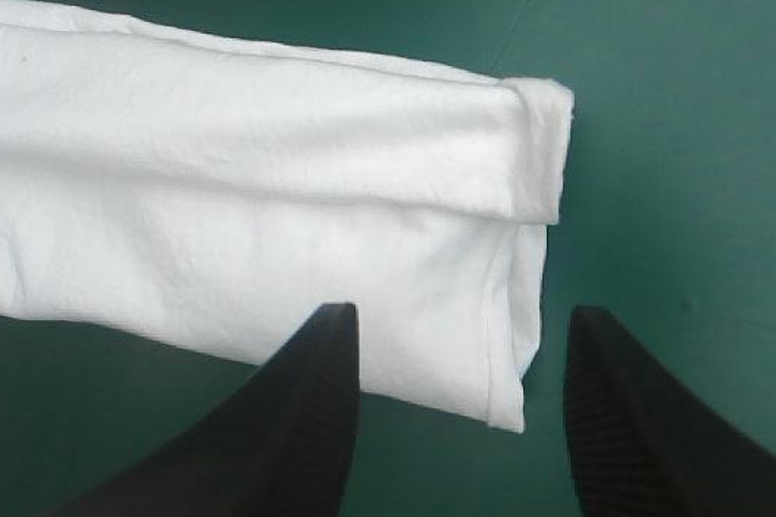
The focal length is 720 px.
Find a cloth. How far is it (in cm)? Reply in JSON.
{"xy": [193, 188], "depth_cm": 27.0}
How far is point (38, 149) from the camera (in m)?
0.284
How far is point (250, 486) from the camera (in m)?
0.069
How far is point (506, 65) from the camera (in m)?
0.265
